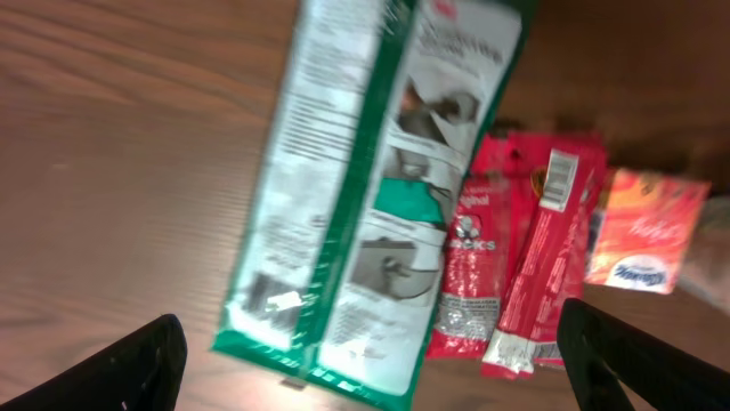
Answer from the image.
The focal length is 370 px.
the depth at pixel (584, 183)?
21.9 cm
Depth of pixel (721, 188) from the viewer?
24.9 cm
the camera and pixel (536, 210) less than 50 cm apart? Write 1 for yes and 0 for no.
1
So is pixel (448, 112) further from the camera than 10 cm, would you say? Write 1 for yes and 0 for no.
1
